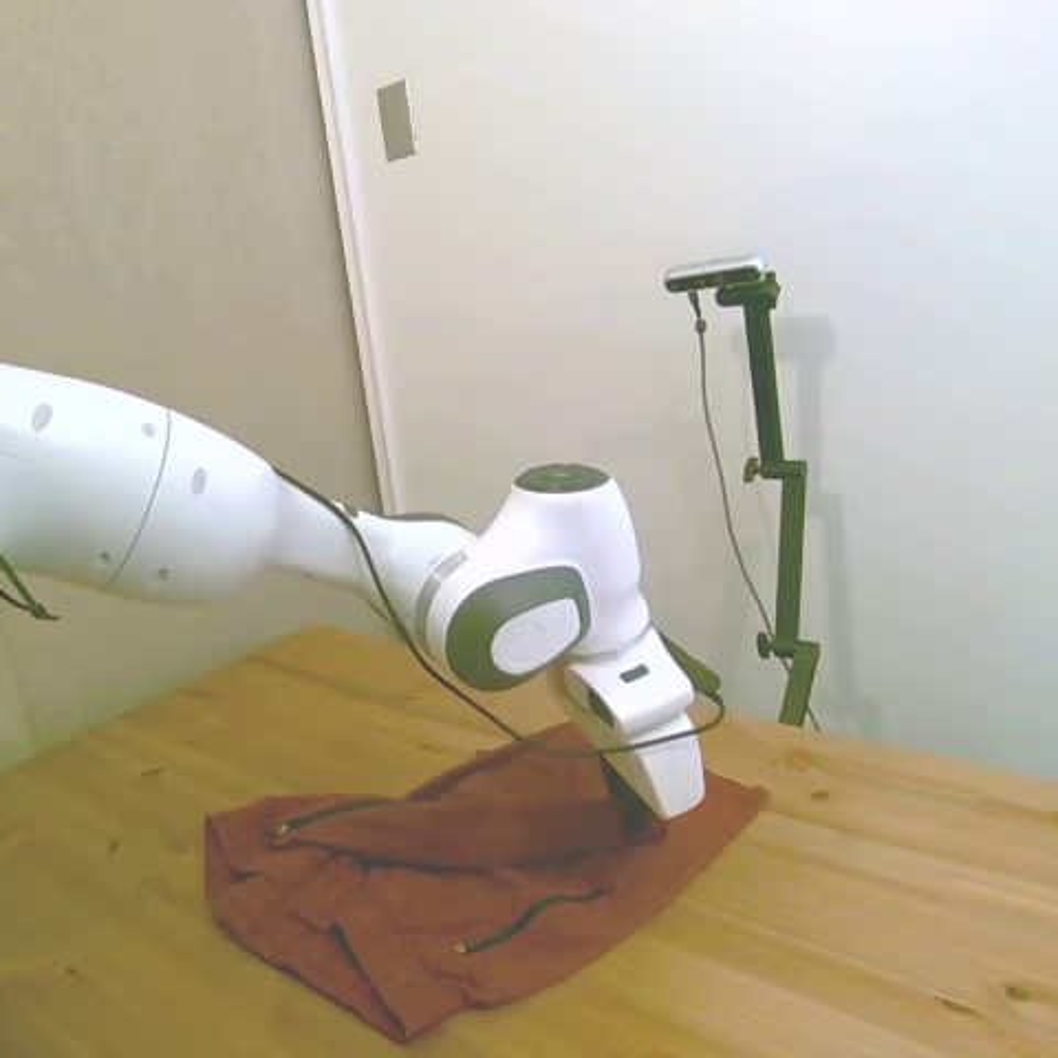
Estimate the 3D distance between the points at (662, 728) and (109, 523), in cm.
40.2
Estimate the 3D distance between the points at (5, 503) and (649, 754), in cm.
44.2
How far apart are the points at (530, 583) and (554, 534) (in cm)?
4.0
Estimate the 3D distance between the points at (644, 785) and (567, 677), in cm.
9.8
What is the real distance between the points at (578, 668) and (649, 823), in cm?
19.9
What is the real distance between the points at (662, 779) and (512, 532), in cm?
20.8
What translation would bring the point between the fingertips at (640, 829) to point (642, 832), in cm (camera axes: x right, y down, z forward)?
-0.1, -0.2, -1.1
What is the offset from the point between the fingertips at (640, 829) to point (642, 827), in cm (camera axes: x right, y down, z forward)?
-0.1, -0.7, -1.4
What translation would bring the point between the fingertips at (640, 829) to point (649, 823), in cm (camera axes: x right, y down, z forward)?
0.5, -1.0, -1.3
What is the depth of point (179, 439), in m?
0.456
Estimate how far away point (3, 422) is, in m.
0.412
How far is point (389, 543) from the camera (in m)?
0.661
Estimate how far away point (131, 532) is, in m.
0.441
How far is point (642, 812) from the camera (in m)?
0.741
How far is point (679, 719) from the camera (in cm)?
62.6
